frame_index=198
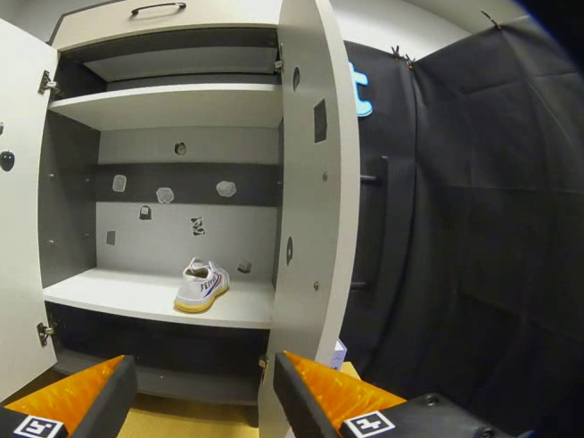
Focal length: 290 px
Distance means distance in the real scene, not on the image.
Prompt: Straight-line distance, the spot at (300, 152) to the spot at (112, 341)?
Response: 67.9 cm

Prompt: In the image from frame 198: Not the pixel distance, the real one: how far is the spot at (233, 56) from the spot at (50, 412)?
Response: 72.8 cm

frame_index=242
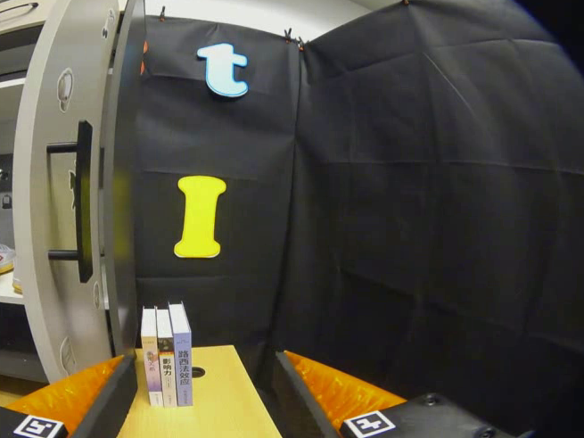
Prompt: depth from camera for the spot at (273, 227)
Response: 117.4 cm

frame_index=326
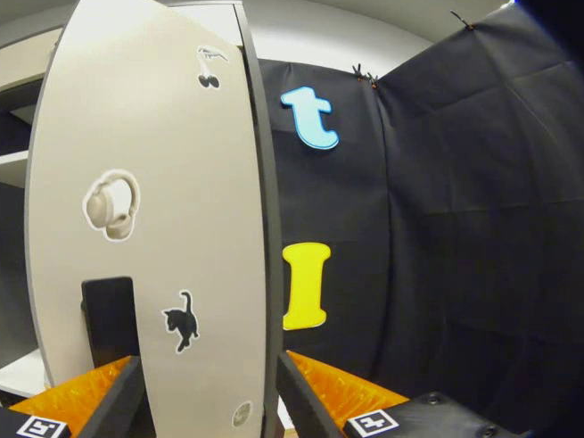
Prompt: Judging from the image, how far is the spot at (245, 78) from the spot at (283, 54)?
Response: 92.7 cm

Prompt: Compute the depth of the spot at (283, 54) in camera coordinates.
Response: 107.6 cm

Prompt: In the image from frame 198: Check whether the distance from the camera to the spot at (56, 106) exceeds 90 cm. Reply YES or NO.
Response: NO

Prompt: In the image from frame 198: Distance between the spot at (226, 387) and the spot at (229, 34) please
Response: 81.2 cm

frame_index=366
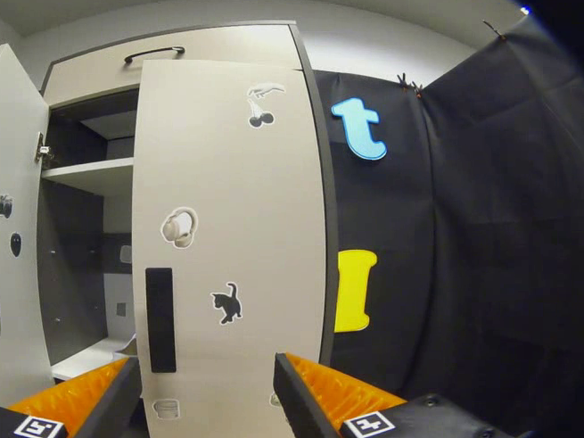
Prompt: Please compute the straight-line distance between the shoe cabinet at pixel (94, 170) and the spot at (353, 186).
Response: 84.5 cm

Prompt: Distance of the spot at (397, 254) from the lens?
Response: 104.3 cm

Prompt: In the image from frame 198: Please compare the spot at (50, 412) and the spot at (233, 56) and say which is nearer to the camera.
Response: the spot at (50, 412)

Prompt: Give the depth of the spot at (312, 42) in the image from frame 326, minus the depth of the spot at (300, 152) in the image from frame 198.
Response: 81.3 cm

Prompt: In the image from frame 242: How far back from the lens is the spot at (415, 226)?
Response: 74.8 cm

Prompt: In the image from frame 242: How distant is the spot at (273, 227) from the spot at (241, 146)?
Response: 39.0 cm

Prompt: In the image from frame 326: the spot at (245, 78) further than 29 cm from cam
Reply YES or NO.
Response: YES

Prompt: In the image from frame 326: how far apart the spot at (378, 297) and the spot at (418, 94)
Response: 89.9 cm

